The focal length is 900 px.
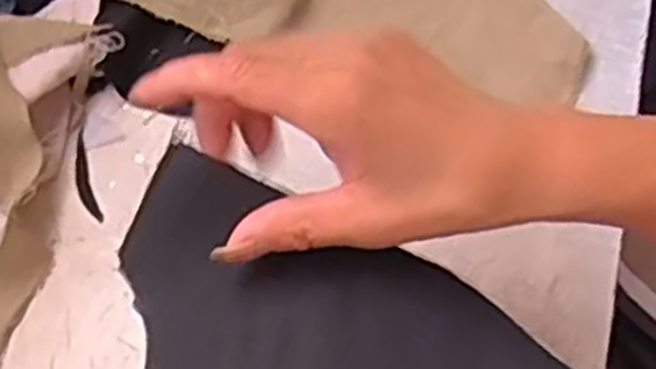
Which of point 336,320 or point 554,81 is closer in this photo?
point 336,320

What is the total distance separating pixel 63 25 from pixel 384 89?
0.278 metres

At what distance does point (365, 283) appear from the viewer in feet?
1.083

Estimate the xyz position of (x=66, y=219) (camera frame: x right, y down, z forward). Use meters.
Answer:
(-0.139, 0.018, 0.483)

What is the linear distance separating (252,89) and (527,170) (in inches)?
3.87

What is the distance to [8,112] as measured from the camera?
1.559 ft

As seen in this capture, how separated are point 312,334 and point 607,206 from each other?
0.378 feet

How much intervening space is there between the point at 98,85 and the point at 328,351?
0.862 feet

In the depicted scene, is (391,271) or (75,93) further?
(75,93)

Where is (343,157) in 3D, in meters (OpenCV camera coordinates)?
(0.005, -0.009, 0.307)

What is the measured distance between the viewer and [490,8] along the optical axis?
52.6cm

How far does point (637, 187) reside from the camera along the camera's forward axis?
1.061 ft

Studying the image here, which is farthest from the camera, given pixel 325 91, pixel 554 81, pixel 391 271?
pixel 554 81

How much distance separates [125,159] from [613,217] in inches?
10.74

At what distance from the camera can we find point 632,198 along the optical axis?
0.325 metres

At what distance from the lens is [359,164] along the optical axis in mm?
305

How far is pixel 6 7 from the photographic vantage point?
0.531 meters

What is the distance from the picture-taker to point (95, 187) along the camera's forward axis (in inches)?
19.37

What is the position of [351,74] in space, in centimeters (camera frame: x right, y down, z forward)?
(0.8, -3.7, 30.0)

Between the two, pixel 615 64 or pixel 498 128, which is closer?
pixel 498 128

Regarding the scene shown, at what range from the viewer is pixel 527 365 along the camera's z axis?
32.0cm

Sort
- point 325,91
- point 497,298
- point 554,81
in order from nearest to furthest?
point 325,91 < point 497,298 < point 554,81

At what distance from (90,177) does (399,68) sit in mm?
246
